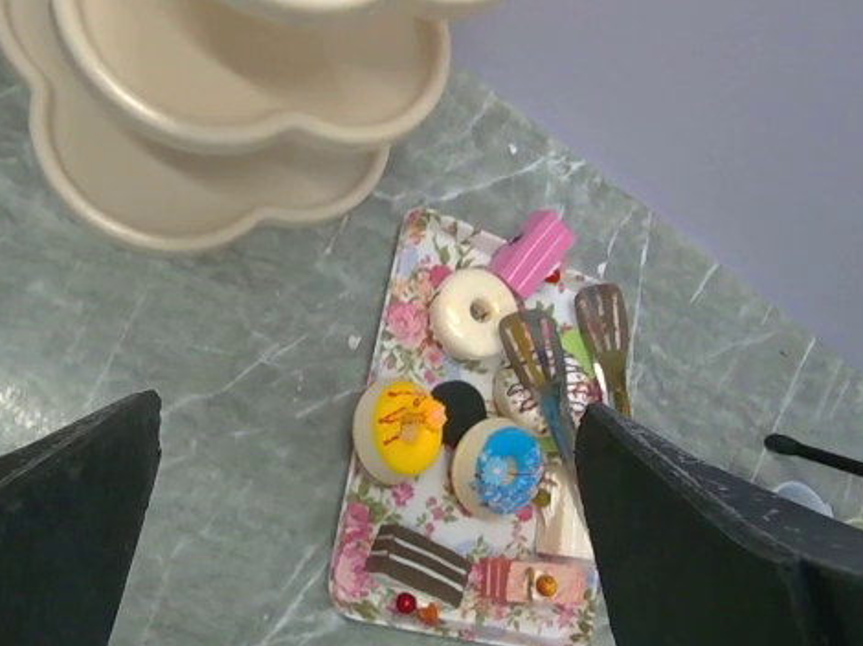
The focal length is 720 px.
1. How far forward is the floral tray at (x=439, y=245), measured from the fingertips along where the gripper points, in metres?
Approximately 0.326m.
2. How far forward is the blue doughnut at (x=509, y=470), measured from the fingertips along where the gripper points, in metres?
Approximately 0.163m.
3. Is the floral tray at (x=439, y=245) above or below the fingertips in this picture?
Above.
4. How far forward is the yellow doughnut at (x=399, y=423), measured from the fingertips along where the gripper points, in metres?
Approximately 0.168m.
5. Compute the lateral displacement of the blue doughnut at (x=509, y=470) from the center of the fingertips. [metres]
Right 0.084m.
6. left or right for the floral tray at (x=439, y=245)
Right.
